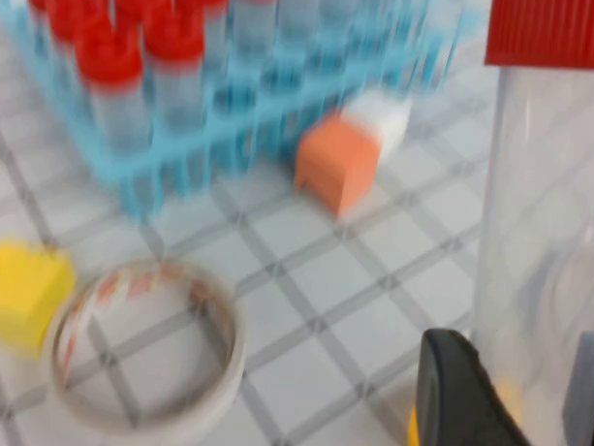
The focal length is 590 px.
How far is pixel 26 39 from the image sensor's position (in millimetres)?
354

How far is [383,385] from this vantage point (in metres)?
0.286

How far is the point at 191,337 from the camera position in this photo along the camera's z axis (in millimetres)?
296

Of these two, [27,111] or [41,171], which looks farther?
[27,111]

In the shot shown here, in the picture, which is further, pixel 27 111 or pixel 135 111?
pixel 27 111

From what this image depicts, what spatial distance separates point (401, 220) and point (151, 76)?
163 millimetres

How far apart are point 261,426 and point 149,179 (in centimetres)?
14.6

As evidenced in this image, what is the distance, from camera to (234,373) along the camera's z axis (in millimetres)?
273

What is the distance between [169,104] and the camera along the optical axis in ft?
1.023

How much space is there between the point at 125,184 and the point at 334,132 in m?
0.122

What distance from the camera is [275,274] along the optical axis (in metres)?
0.324

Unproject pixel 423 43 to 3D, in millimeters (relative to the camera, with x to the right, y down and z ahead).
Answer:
(81, -116, 381)

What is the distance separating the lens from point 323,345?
298 mm

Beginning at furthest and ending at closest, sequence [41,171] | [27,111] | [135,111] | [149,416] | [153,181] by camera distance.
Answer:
1. [27,111]
2. [41,171]
3. [153,181]
4. [135,111]
5. [149,416]

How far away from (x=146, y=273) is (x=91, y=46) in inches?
4.53

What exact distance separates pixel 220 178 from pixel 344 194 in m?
0.081

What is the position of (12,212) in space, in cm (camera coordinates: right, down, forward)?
(-16.5, -0.6, 34.4)

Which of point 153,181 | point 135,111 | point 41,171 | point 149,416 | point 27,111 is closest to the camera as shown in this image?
point 149,416

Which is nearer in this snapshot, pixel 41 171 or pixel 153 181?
pixel 153 181

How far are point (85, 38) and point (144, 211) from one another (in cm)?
10.7

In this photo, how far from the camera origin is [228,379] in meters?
0.271

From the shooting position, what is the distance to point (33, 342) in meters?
0.281

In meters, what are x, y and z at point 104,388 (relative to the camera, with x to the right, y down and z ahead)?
(-0.089, 0.077, 0.275)
